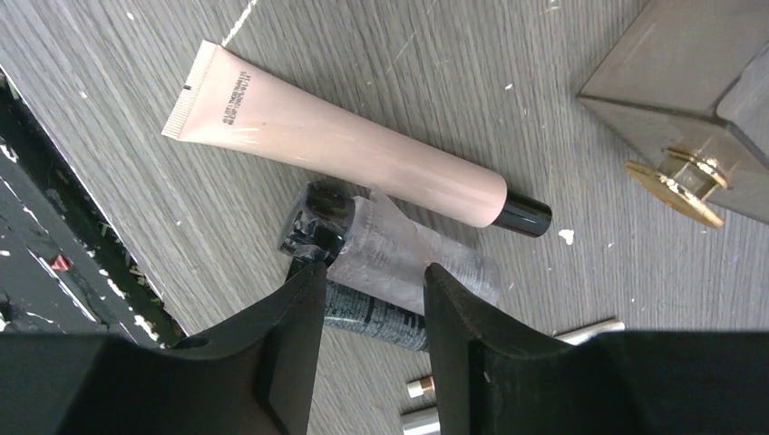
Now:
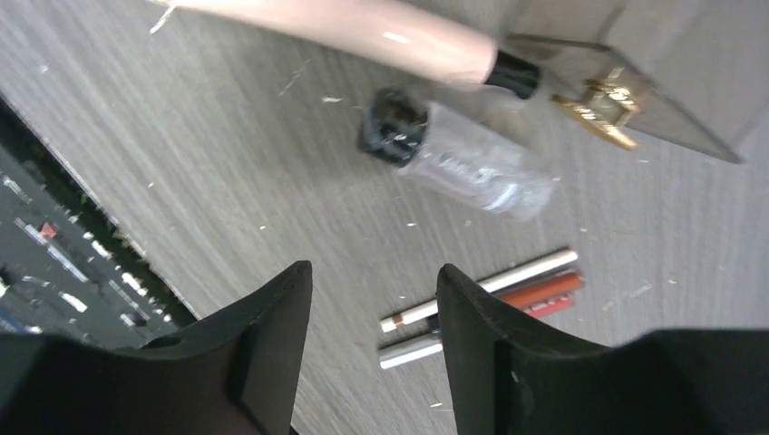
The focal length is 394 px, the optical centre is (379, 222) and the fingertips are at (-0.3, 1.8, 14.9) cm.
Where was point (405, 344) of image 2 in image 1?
[432, 412]
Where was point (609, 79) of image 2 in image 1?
[700, 150]
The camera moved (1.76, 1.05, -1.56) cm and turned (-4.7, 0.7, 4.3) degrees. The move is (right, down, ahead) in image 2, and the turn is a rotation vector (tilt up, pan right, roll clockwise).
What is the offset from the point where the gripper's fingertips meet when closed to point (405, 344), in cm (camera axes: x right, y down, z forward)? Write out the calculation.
In image 1: (432, 412)
Lens distortion: small
Corrected for the turn = (432, 412) rotated by (4.7, -0.7, -4.3) degrees = (438, 369)
Disparity in x = 438 − 405 = 33 px
Pixels from centre = 438 − 379 = 59 px
Depth = (focal length × move right − pixels from centre × move ahead) / disparity = (394 × 1.76 − 59 × (-1.56)) / 33 = (693.44 − (-92.04)) / 33 = 785.48 / 33 = 23.8 cm
Right of the camera = (x − centre x) × depth / focal length = (405 − 379) × 23.8 / 394 = 1.6 cm
Down from the camera = (y − centre y) × depth / focal length = (344 − 222) × 23.8 / 394 = 7.4 cm
Offset = (right, down, depth) − fingertips = (1.6, 7.4, 23.8) − (-0.3, 1.8, 14.9) = (1.9, 5.6, 8.9) cm
Is that point where the fingertips would close? no
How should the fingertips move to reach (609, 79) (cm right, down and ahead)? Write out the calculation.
In image 1: (700, 150)
Lens distortion: small
Corrected for the turn = (700, 150) rotated by (4.7, -0.7, -4.3) degrees = (691, 93)
Disparity in x = 691 − 609 = 82 px
Pixels from centre = 691 − 379 = 312 px
Depth = (focal length × move right − pixels from centre × move ahead) / disparity = (394 × 1.76 − 312 × (-1.56)) / 82 = (693.44 − (-486.72)) / 82 = 1180.16 / 82 = 14.4 cm
Right of the camera = (x − centre x) × depth / focal length = (609 − 379) × 14.4 / 394 = 8.4 cm
Down from the camera = (y − centre y) × depth / focal length = (79 − 222) × 14.4 / 394 = -5.2 cm
Offset = (right, down, depth) − fingertips = (8.4, -5.2, 14.4) − (-0.3, 1.8, 14.9) = (8.7, -7.0, -0.5) cm
Is that point where the fingertips would close? no
